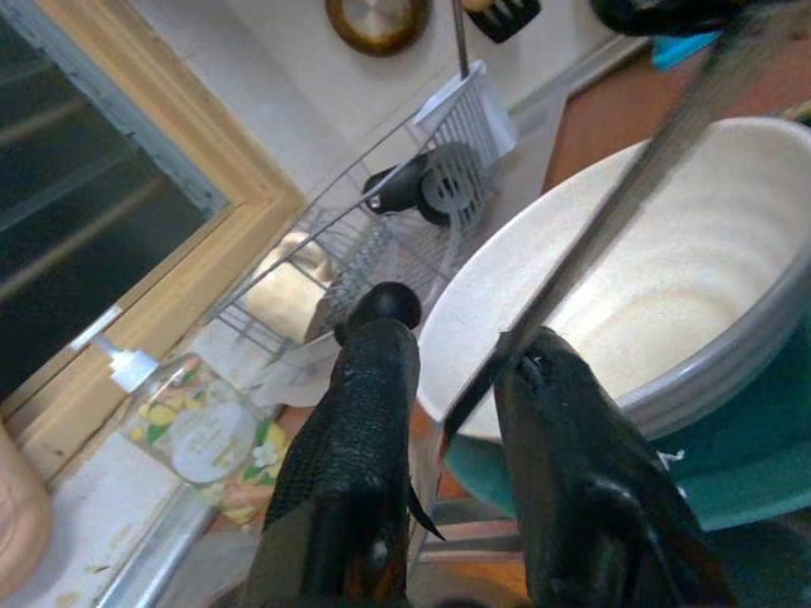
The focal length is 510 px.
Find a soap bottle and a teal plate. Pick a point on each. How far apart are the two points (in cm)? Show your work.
Soap bottle: pixel (190, 418), depth ≈ 36.7 cm
Teal plate: pixel (744, 469), depth ≈ 14.8 cm
Difference across the image ≈ 25.8 cm
Depth difference = 36.7 - 14.8 = 21.9 cm
Straight-line distance = sqrt(difference across the image^2 + depth difference^2) = sqrt(25.8^2 + 21.9^2) = 33.8 cm
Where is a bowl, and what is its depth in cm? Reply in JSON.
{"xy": [700, 291], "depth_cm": 21.0}
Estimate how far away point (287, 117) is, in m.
0.741
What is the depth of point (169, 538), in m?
0.414
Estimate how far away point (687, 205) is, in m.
0.217
